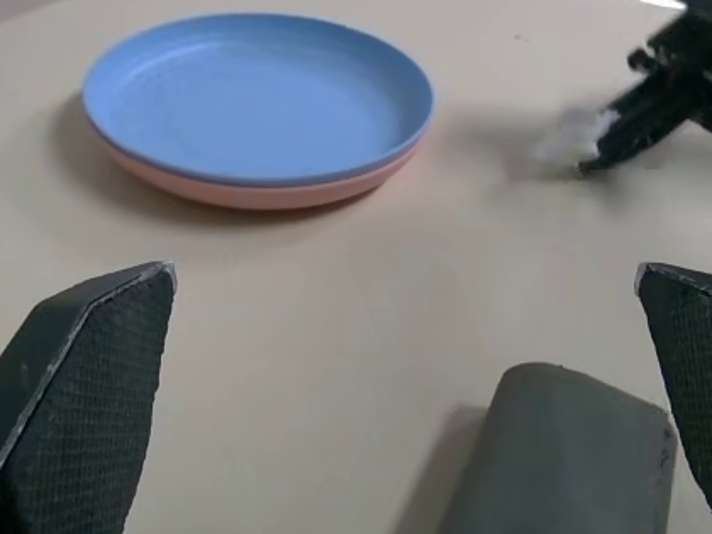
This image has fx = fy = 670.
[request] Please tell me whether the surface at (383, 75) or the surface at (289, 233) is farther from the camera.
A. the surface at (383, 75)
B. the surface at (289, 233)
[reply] A
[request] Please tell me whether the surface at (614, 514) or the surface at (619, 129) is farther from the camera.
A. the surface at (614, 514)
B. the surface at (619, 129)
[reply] B
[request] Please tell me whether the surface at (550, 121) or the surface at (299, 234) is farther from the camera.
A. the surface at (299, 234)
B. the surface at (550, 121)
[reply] B
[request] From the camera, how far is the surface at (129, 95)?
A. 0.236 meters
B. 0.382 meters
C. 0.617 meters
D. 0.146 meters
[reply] B
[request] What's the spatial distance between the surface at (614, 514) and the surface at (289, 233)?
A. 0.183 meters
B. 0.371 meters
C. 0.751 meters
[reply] A
